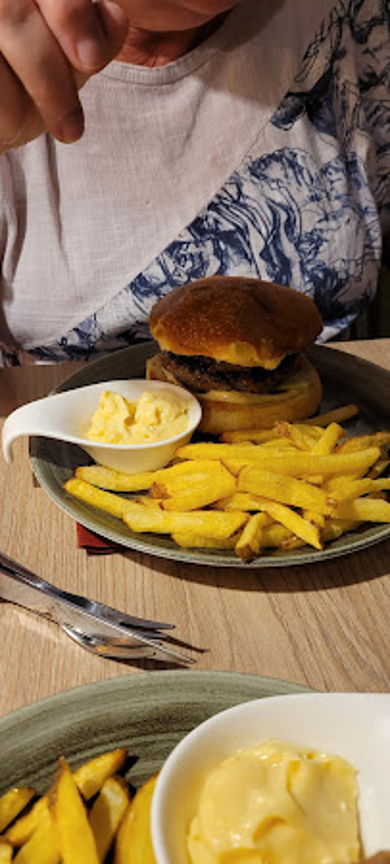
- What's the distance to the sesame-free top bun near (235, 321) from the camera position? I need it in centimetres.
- Maybe 79.7 centimetres.
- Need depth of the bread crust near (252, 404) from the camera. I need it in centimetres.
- Its depth is about 81.4 centimetres.
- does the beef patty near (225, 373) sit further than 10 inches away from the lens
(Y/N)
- Y
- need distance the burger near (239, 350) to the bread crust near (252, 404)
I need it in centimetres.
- It's about 4.2 centimetres.
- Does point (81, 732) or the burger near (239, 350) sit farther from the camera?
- I think the burger near (239, 350).
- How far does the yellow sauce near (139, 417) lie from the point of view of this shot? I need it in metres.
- The depth is 0.761 metres.
